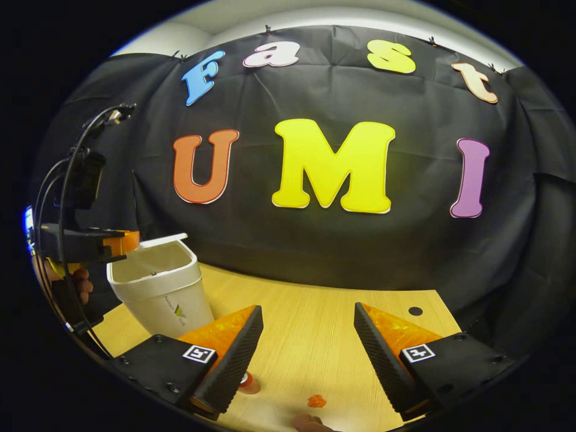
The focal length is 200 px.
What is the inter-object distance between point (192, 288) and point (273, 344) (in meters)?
0.269

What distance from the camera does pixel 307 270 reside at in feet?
2.139

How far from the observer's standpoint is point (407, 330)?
81 millimetres

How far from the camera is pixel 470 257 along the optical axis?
1.456ft

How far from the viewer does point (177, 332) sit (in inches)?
11.27

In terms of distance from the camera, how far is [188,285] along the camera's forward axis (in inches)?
12.02

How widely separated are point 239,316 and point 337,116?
0.580 metres

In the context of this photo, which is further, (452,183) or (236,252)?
(236,252)

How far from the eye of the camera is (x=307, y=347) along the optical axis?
384mm

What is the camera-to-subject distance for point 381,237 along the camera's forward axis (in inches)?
20.90

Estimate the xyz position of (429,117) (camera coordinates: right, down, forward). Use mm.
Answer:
(419, -355, 400)

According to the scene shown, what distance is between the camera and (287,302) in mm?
581

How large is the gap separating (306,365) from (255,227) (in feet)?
1.630

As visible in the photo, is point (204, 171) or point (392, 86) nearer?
point (392, 86)

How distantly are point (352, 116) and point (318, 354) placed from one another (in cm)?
73.9

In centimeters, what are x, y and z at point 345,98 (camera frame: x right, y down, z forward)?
(16.2, -41.2, 47.0)

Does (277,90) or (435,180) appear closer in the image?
(435,180)
